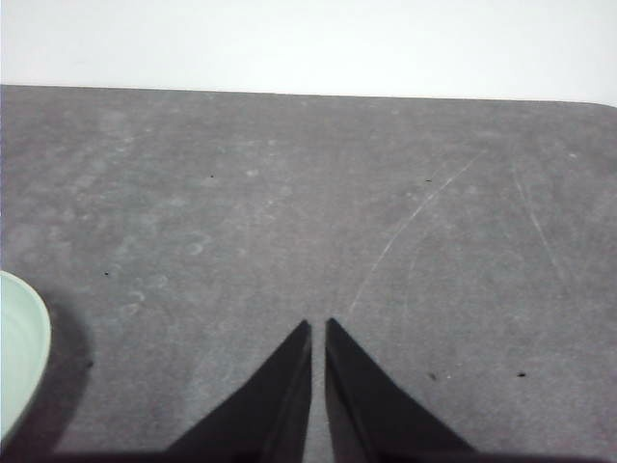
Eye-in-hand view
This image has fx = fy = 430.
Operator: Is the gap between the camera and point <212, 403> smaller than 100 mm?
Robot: No
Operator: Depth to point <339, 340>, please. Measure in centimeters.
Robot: 10.7 cm
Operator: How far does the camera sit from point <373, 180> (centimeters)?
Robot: 45.4 cm
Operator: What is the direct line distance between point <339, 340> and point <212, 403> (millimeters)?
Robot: 154 mm
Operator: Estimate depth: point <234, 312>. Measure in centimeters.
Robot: 28.9 cm
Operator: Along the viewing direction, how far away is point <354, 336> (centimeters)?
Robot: 27.5 cm
